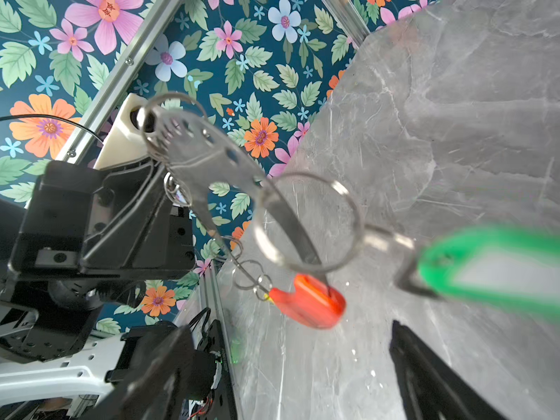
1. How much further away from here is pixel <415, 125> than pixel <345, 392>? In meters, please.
0.086 m
